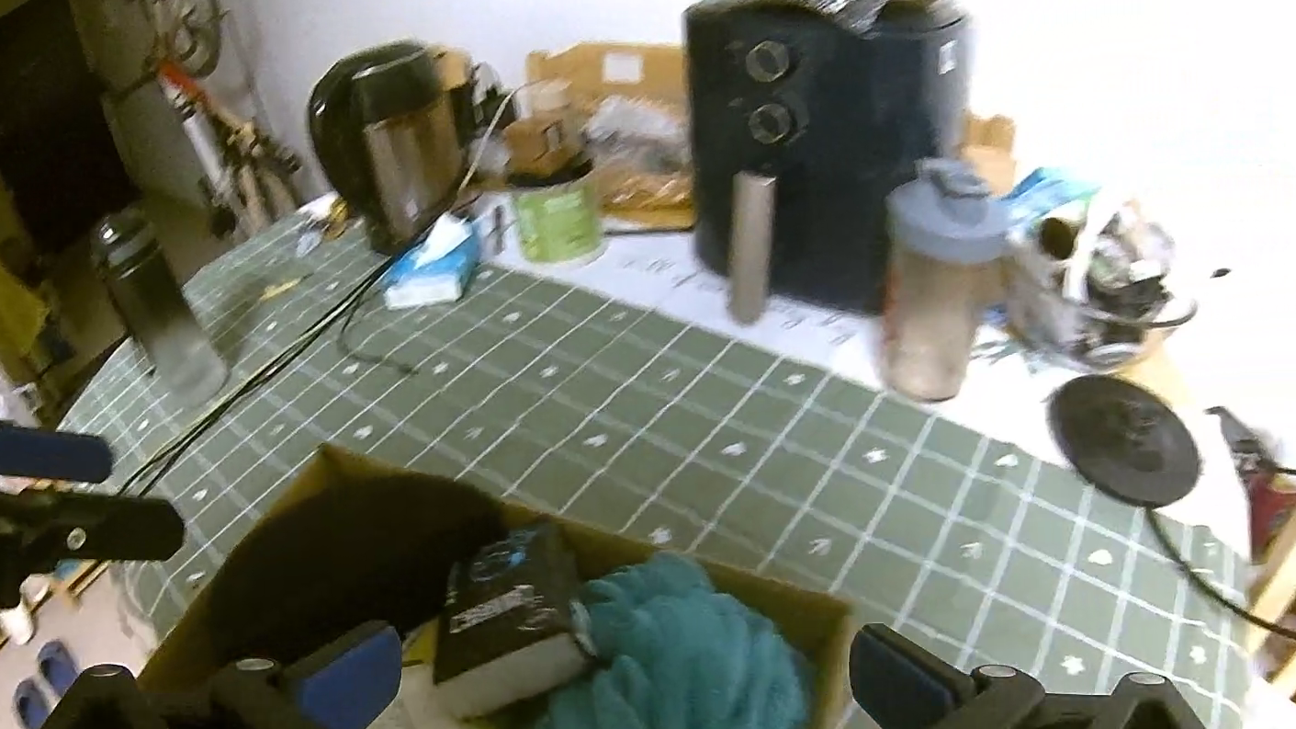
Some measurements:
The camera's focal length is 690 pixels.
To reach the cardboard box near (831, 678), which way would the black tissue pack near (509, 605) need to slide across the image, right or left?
right
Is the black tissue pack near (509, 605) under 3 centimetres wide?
no
